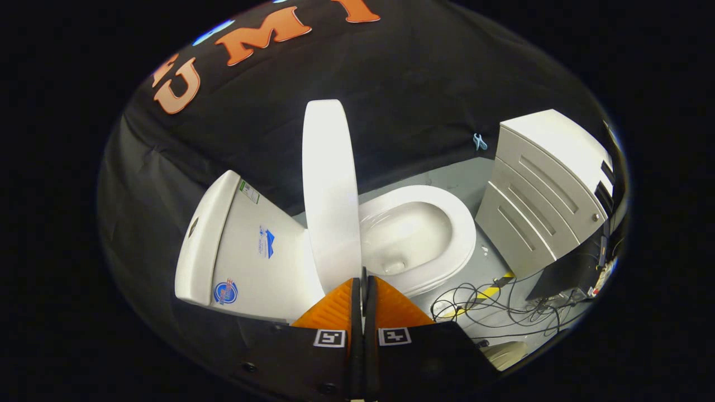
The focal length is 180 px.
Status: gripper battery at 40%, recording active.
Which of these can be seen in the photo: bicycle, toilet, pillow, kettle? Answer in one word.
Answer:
Toilet
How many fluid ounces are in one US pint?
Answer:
16 fluid ounces
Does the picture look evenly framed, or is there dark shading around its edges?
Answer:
The edges and corners are black, with the scene shown in a rounded, fisheye-style view.
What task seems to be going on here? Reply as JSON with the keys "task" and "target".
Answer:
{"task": "moving a gripper near a bathroom fixture, exact action unclear", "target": "toilet"}
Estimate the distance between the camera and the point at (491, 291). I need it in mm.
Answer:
581 mm
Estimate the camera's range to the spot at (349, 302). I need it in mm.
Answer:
100 mm
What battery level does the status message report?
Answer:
The status message reports a gripper battery level of 40%.
